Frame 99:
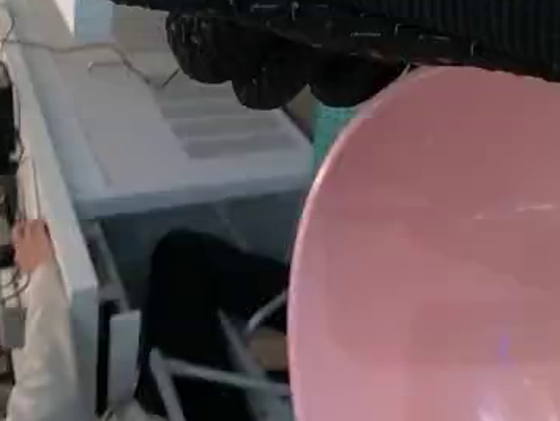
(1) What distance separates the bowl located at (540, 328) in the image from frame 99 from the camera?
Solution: 0.167 metres
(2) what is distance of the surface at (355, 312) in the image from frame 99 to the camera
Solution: 0.169 metres
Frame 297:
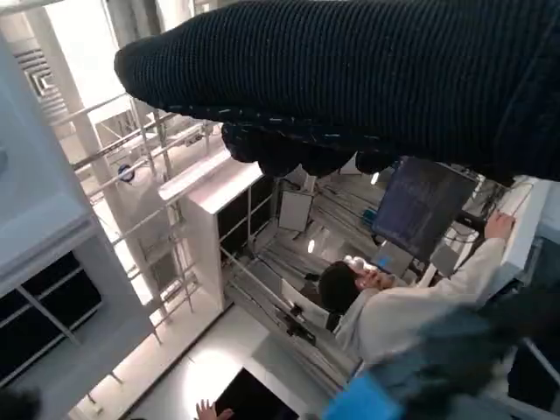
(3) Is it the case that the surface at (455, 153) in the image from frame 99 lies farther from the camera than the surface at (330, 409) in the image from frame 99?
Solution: nope
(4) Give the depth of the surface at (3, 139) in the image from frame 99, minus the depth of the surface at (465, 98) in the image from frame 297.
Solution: 1.045 metres
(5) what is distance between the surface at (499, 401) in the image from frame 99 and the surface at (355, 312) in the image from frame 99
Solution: 0.046 metres
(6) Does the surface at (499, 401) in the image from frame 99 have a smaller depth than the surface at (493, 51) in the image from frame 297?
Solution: nope
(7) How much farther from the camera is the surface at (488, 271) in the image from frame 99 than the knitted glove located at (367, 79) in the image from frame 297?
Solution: 0.102 metres
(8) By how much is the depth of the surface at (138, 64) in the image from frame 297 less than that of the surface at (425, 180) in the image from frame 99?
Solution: 0.069 metres
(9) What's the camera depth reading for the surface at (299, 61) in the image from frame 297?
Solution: 0.066 metres
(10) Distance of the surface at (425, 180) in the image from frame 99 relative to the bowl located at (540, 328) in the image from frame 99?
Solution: 0.052 metres
